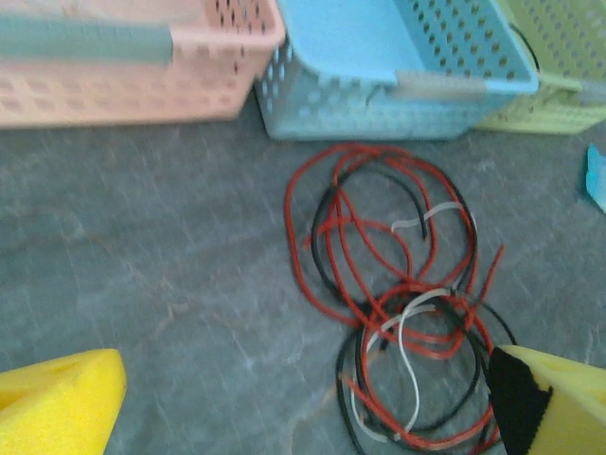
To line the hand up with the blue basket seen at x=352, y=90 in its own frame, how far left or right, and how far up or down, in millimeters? 30 mm right, then 49 mm up
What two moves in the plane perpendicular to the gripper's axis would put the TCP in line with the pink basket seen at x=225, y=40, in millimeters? 40 mm left, then 76 mm up
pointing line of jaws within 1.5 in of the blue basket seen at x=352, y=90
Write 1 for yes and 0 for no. 0
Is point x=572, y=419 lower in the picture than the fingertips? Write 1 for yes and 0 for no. 1
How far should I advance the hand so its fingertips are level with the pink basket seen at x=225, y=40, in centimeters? 14.0 cm
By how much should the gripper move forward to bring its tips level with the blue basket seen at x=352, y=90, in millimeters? 175 mm
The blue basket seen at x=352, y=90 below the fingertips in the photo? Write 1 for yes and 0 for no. 0
